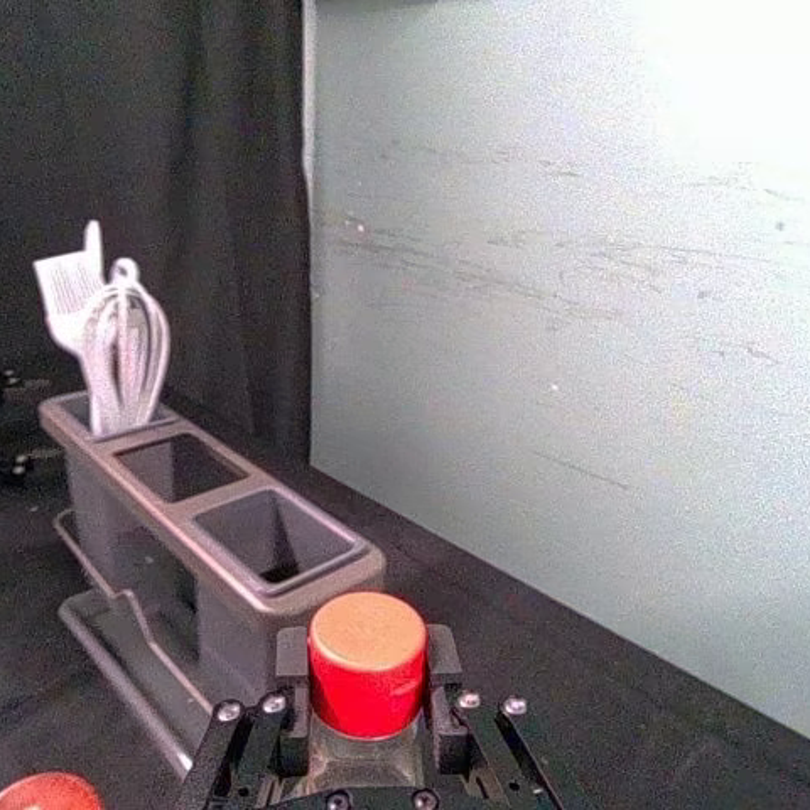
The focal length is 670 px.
Would a 4.2 cm slot accommodate the red cap widthwise?
(1) Yes
(2) No
Answer:
1
